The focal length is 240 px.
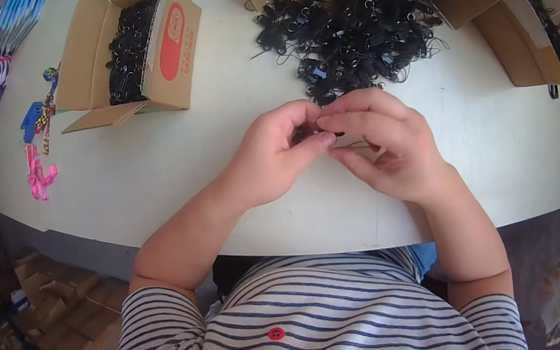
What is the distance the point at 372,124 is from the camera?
6.21 inches

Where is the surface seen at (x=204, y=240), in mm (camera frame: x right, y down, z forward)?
(-80, 67, 236)

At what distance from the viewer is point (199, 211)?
0.721ft

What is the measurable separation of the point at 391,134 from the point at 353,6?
17.3cm

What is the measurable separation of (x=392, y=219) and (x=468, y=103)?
0.603ft

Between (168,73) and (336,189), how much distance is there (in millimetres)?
231

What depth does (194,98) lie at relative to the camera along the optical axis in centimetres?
28.3

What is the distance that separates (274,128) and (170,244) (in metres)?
0.176

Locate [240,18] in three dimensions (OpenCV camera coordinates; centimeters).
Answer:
(-5.7, -19.7, 26.0)

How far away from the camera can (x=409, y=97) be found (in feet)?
0.808

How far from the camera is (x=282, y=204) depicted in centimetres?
29.2

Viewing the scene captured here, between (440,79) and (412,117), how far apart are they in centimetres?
14.5

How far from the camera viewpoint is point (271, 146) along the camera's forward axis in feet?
0.654

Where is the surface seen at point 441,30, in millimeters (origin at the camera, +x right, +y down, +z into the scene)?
(202, -189, 219)

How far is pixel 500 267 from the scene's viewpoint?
195 mm

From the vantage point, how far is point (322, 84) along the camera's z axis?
25.1 cm

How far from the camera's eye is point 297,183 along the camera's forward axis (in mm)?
285
